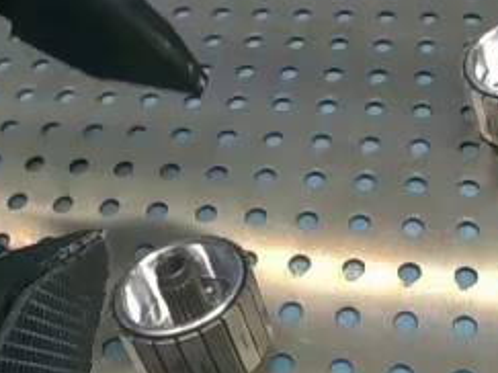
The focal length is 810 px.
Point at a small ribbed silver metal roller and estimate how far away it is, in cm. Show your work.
Pixel: (210, 298)
Edges: (123, 344), (258, 296)
Apparent size = √((258 − 123)² + (344 − 296)²) = 143 px
Actual size ≈ 3.5 cm
Distance from the camera = focal length × actual size / apparent size = 810 × 3.5 / 143 = 19.8 cm
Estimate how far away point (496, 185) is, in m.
0.250
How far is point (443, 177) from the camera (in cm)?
25.4
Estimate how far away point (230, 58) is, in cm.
30.0
